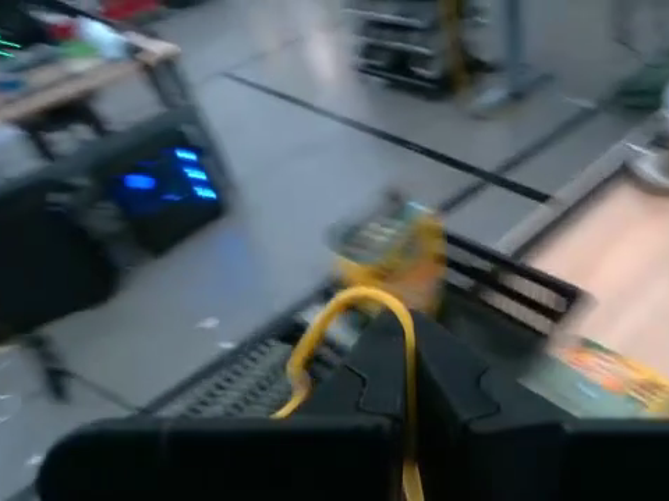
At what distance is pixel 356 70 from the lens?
3.77 meters

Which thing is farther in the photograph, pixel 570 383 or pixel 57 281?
pixel 57 281

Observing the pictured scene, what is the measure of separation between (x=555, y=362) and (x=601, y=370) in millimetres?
159

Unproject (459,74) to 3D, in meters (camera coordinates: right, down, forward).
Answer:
(0.810, -1.140, 2.873)

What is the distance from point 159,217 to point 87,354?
74.1 centimetres

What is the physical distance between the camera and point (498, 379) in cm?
6.8

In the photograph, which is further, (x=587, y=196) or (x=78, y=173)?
(x=78, y=173)

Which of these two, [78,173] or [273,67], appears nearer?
[78,173]

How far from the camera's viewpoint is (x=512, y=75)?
269.3 cm

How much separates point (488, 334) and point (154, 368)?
5.612ft

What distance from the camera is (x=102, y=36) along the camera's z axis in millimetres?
2216

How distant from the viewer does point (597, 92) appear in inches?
97.78

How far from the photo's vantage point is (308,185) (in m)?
2.56

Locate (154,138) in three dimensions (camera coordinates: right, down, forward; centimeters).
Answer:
(-87.5, -54.7, 225.3)

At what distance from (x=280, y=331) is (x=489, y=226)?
1.76 meters

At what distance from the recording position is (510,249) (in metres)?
0.58

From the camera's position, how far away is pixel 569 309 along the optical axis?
10.95 inches

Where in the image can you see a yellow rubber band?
(329, 313)
